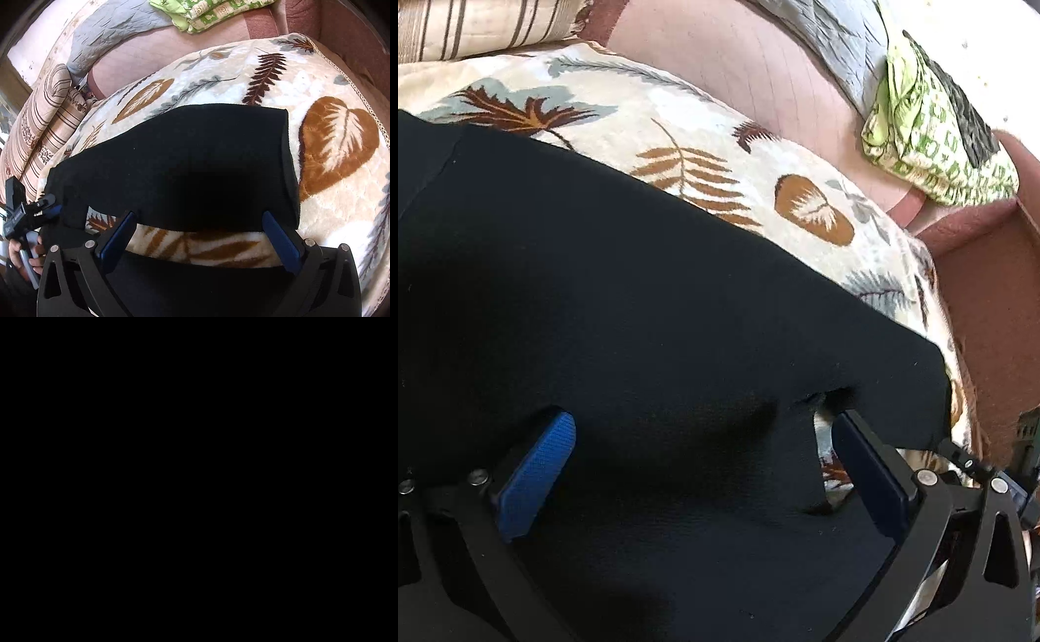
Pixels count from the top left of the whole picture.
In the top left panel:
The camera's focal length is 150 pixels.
(1) Next, the distance between the cream blanket at (244, 80) and the point at (209, 156).
Solution: 14.7 centimeters
(2) distance from camera to the point at (322, 202)?
Solution: 9.0 centimeters
(3) Estimate the distance that separates the point at (110, 74) and the point at (94, 86).
Solution: 12.8 centimeters
(4) Give the depth of the point at (216, 235) relative to the camera.
Solution: 11.0 centimeters
